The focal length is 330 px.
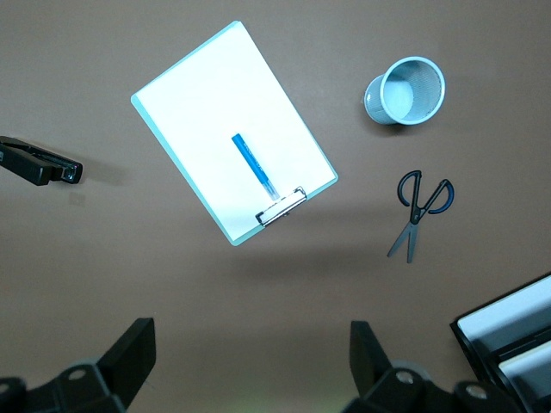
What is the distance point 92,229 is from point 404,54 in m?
0.611

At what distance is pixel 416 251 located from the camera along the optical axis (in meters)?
0.589

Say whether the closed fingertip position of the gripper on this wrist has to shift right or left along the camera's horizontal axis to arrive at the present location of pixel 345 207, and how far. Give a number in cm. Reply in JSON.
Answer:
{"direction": "right", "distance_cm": 12.9}

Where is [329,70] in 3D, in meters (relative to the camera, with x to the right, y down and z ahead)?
(0.084, -0.225, 0.541)

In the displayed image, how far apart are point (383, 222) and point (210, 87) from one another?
372mm

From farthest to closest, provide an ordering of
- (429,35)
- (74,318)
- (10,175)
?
1. (74,318)
2. (10,175)
3. (429,35)

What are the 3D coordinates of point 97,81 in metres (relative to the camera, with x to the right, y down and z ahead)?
(-0.299, -0.211, 0.550)

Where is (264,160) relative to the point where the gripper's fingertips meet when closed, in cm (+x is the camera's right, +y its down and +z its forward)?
(-1.1, -14.0, 40.2)

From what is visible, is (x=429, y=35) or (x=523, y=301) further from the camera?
(x=523, y=301)

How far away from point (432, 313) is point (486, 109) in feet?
1.206

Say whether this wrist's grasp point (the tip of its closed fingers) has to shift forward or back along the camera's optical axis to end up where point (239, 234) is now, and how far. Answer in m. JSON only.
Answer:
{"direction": "forward", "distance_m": 0.424}

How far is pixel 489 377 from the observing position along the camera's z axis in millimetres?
524

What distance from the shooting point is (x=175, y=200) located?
58.2 cm

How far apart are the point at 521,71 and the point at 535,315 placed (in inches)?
16.44

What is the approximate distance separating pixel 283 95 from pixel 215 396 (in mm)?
576

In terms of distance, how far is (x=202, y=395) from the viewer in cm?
64.6

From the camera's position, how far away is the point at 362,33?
1.738ft

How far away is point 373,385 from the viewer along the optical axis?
4.48 inches

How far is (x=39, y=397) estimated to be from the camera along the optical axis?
0.333ft

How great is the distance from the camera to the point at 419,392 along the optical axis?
3.87 inches

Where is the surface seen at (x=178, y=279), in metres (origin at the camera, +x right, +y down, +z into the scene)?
(-0.180, 0.130, 0.607)

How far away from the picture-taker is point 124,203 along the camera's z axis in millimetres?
585

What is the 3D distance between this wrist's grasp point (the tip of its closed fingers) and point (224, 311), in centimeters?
47.9

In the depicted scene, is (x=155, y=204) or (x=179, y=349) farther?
(x=179, y=349)

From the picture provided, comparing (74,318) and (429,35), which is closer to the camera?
(429,35)

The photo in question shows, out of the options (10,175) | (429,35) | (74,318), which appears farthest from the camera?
(74,318)

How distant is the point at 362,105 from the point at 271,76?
156mm
